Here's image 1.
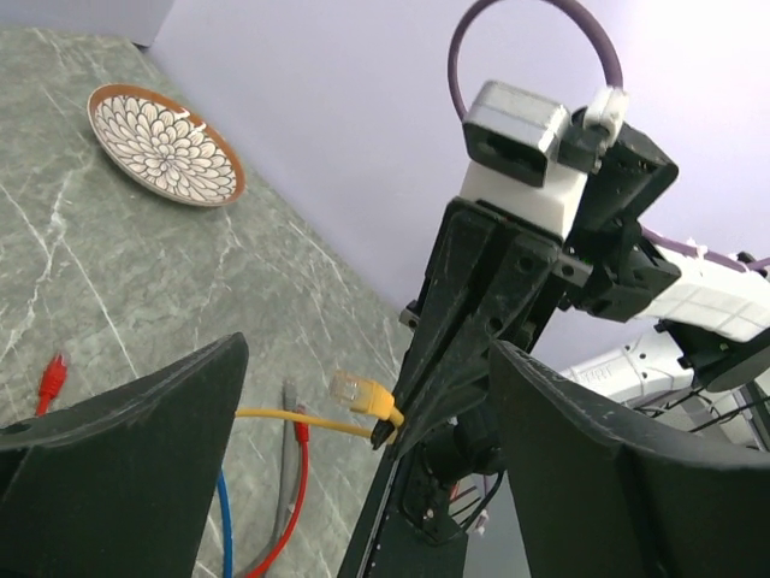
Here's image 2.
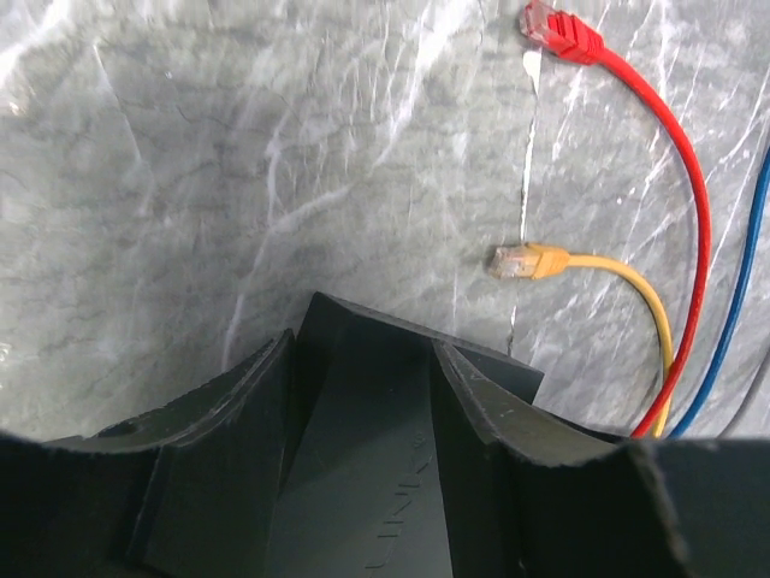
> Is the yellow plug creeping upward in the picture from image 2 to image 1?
no
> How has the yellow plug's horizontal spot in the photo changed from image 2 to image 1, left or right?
left
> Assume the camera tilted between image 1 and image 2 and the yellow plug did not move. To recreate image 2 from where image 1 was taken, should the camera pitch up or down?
down
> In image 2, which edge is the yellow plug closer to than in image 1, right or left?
right
